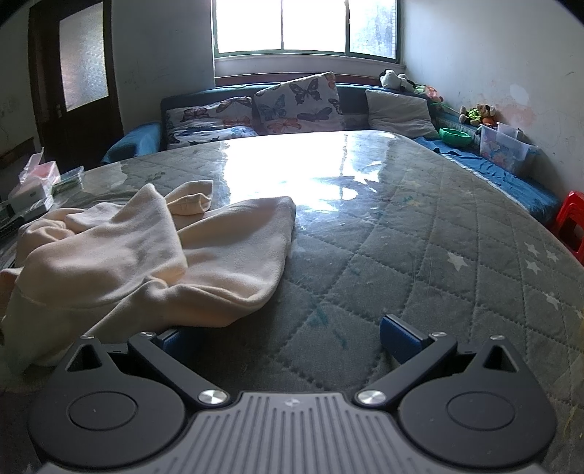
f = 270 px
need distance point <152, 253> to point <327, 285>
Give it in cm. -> 12.8 centimeters.
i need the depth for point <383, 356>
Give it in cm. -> 14.2 centimeters.
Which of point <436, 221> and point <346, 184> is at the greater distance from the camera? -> Point <346, 184>.
